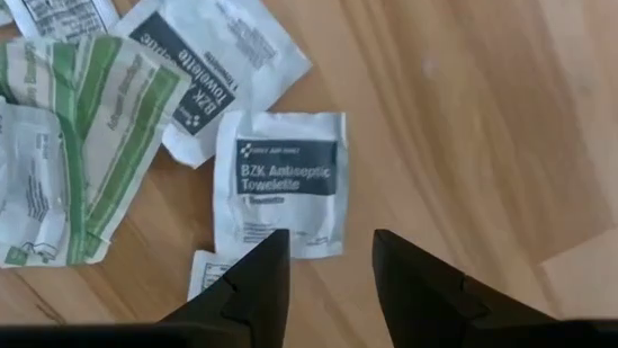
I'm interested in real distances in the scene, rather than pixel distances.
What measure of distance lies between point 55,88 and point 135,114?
0.090ft

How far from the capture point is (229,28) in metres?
0.119

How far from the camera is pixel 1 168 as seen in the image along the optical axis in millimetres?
120

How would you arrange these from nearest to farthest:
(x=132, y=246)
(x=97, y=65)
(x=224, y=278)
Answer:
(x=224, y=278)
(x=97, y=65)
(x=132, y=246)

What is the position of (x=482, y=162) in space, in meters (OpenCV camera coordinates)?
(0.067, -0.004, 0.141)

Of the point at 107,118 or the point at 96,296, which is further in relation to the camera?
the point at 96,296

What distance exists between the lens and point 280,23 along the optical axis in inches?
4.81

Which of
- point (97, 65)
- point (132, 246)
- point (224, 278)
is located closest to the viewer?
point (224, 278)

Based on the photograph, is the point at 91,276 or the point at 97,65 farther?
the point at 91,276

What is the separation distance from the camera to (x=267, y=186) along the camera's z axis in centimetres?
13.4

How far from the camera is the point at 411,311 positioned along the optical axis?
0.253ft

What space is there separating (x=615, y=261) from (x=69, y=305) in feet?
0.757

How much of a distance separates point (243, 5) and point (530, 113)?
0.111 metres

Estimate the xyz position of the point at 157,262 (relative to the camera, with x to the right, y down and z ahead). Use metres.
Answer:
(-0.060, 0.035, 0.141)

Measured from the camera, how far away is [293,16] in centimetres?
12.2

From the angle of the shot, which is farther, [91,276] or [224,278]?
[91,276]

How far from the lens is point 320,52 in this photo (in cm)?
12.6

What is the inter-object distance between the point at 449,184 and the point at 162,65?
111mm

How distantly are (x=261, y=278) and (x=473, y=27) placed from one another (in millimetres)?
112

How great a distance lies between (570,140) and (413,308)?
4.34 inches

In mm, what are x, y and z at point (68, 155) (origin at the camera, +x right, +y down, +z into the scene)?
(-83, -6, 123)

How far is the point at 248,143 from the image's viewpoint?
12.9cm

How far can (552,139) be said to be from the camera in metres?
0.140
